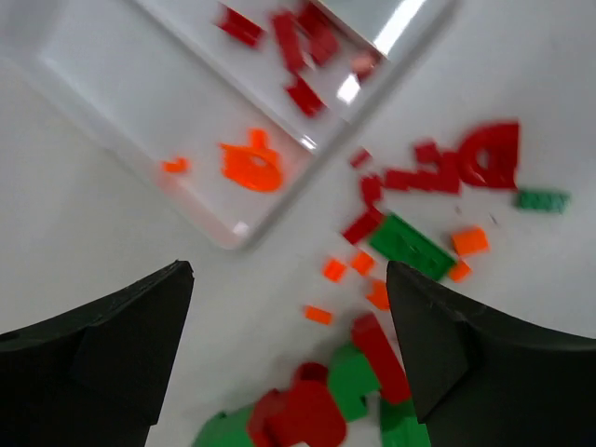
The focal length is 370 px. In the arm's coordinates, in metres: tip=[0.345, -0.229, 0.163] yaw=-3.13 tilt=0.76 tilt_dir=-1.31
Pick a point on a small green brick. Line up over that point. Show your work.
Small green brick: at (400, 242)
Going straight down, the gripper lands at: (338, 218)
Error right in the picture ≈ 0.050 m
Error up in the picture ≈ -0.017 m
Picture right, in the arm's axes = (cos(yaw), sin(yaw)) = (cos(-3.13), sin(-3.13)) = (-1.000, -0.012)
Picture up, in the arm's axes = (-sin(yaw), cos(yaw)) = (0.012, -1.000)
Move = error right · picture right + error up · picture up = 0.050 · (-1.000, -0.012) + (-0.017) · (0.012, -1.000) = (-0.050, 0.016) m
New position = tip + move = (0.345, -0.229) + (-0.050, 0.016) = (0.295, -0.213) m
Distance to move = √((-0.050)² + 0.016²) = 0.052 m
Lined up before moving (within 0.02 m)? 0.052 ≥ 0.02, so no
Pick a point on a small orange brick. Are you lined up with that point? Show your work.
Small orange brick: at (363, 263)
Going straight down, the gripper lands at: (338, 218)
Error right in the picture ≈ 0.021 m
Error up in the picture ≈ -0.035 m
Picture right, in the arm's axes = (cos(yaw), sin(yaw)) = (cos(-3.13), sin(-3.13)) = (-1.000, -0.012)
Picture up, in the arm's axes = (-sin(yaw), cos(yaw)) = (0.012, -1.000)
Move = error right · picture right + error up · picture up = 0.021 · (-1.000, -0.012) + (-0.035) · (0.012, -1.000) = (-0.021, 0.035) m
New position = tip + move = (0.345, -0.229) + (-0.021, 0.035) = (0.324, -0.194) m
Distance to move = √((-0.021)² + 0.035²) = 0.041 m
Lined up (within 0.02 m)? 0.041 ≥ 0.02, so no
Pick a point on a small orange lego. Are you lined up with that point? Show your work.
Small orange lego: at (377, 297)
Going straight down, the gripper lands at: (338, 218)
Error right in the picture ≈ 0.033 m
Error up in the picture ≈ -0.062 m
Picture right, in the arm's axes = (cos(yaw), sin(yaw)) = (cos(-3.13), sin(-3.13)) = (-1.000, -0.012)
Picture up, in the arm's axes = (-sin(yaw), cos(yaw)) = (0.012, -1.000)
Move = error right · picture right + error up · picture up = 0.033 · (-1.000, -0.012) + (-0.062) · (0.012, -1.000) = (-0.034, 0.062) m
New position = tip + move = (0.345, -0.229) + (-0.034, 0.062) = (0.311, -0.167) m
Distance to move = √((-0.034)² + 0.062²) = 0.071 m
Lined up (within 0.02 m)? 0.071 ≥ 0.02, so no
